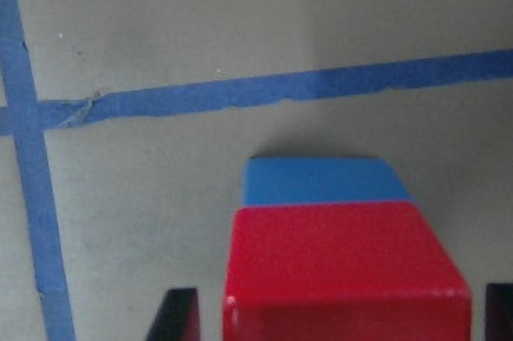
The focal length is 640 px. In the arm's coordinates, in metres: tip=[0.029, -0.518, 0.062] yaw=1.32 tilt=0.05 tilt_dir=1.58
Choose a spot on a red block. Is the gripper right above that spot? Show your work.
Red block: at (347, 307)
Going straight down, the gripper lands at: (340, 313)
Error right in the picture ≈ -0.003 m
Error up in the picture ≈ 0.018 m
Picture right, in the arm's axes = (cos(yaw), sin(yaw)) = (cos(1.32), sin(1.32)) = (0.248, 0.969)
Picture up, in the arm's axes = (-sin(yaw), cos(yaw)) = (-0.969, 0.248)
Move = error right × picture right + error up × picture up = -0.003 × (0.248, 0.969) + 0.018 × (-0.969, 0.248) = (-0.018, 0.002) m
Target = tip + move = (0.029, -0.518) + (-0.018, 0.002) = (0.011, -0.516) m
Length of the move = √((-0.018)² + 0.002²) = 0.018 m
Lined up (within 0.02 m)? 0.018 < 0.02, so yes
